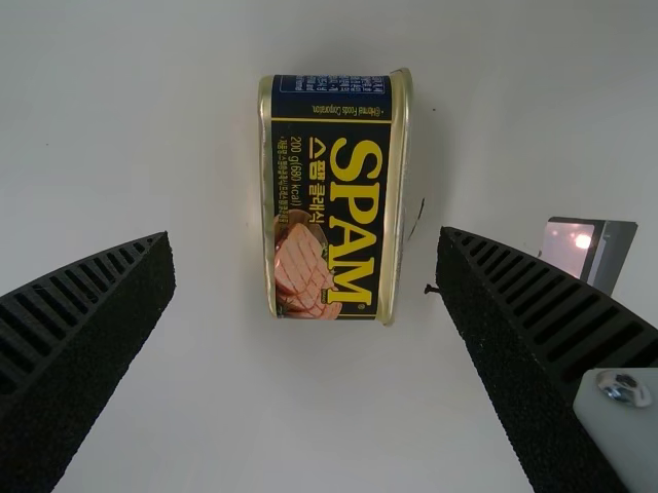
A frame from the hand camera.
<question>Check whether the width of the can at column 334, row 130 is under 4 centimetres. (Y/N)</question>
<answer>N</answer>
